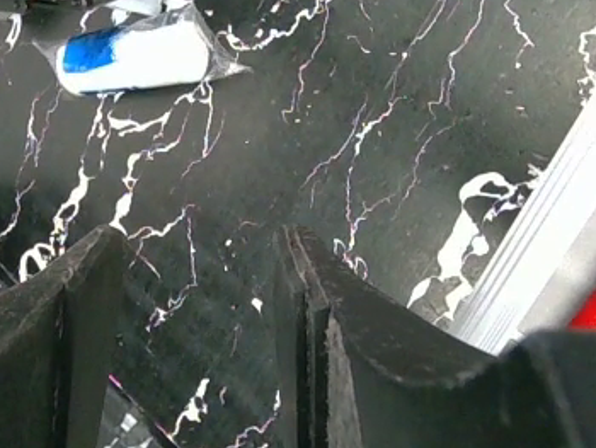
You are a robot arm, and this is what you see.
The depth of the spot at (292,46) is 0.320 m.
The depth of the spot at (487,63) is 0.284 m.
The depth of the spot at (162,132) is 0.356 m.
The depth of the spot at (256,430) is 0.349 m.
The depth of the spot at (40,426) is 0.081 m.
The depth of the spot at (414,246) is 0.305 m.
